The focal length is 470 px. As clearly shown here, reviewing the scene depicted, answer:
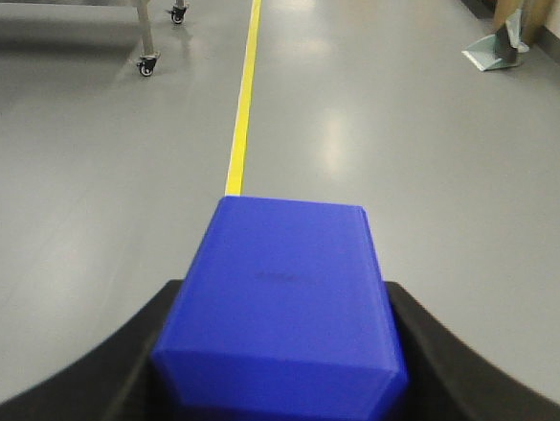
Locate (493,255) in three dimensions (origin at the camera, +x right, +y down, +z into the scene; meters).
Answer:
(0.681, 0.143, 1.519)

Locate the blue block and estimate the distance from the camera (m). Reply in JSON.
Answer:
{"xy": [282, 271], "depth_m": 0.105}

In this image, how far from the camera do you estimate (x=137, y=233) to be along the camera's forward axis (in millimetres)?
1554

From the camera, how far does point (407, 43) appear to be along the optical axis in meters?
2.778

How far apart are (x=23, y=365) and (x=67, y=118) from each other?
3.958ft

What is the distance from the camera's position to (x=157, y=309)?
0.333 ft

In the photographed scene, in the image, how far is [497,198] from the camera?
1733 millimetres

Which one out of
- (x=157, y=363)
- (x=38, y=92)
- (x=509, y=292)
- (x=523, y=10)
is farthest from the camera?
(x=523, y=10)

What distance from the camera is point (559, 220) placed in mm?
1655

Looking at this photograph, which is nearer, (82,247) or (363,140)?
(82,247)

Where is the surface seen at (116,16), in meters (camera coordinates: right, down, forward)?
(-1.027, -1.218, 2.983)

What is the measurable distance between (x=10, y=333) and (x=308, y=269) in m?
1.395

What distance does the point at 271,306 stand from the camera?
9.5 cm

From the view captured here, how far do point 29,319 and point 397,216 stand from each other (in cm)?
116.5

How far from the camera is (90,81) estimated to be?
2.333 meters

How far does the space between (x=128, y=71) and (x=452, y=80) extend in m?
1.662

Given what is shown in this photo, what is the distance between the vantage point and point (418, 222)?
1620mm

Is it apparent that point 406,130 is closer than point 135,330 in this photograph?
No
